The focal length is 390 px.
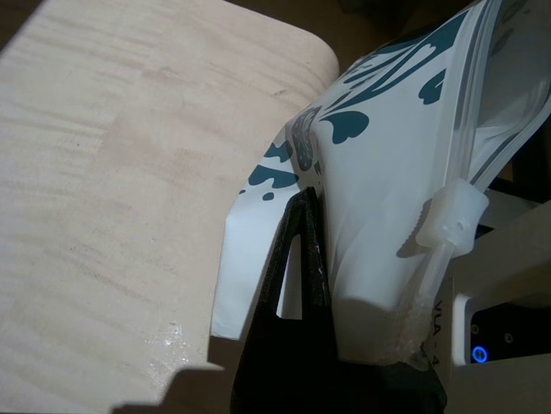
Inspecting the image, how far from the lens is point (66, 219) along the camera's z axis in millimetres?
204

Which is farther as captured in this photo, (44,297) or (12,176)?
(12,176)

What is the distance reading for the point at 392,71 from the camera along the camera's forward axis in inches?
4.04

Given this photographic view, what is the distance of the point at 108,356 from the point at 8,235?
8.0 centimetres

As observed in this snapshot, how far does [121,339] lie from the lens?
18.5 centimetres

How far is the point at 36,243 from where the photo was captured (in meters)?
0.196

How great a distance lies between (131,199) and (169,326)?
0.240 feet

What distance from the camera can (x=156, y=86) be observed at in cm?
25.2

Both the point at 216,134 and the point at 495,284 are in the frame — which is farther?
the point at 495,284

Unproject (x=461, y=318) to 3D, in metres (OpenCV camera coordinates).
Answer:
(0.168, 0.100, 0.341)

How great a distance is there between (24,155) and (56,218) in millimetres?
42

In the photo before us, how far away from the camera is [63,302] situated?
186 mm

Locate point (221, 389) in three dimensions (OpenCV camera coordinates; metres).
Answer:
(-0.027, 0.089, 0.185)

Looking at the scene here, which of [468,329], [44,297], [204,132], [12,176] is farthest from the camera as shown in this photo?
[468,329]

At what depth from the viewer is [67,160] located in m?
0.217

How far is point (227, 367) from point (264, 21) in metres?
0.244

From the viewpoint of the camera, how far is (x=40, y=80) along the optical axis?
23.6 cm

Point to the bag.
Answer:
(378,192)
